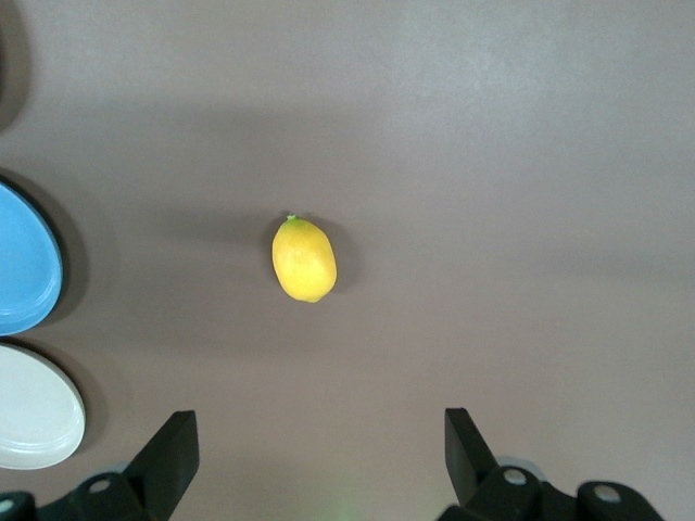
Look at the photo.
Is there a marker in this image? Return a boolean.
False
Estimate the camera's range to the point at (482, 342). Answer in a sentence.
The range from the camera to the point at (482, 342) is 50.5 cm.
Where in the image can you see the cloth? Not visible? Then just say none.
none
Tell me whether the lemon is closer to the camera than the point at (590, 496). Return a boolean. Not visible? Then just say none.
False.
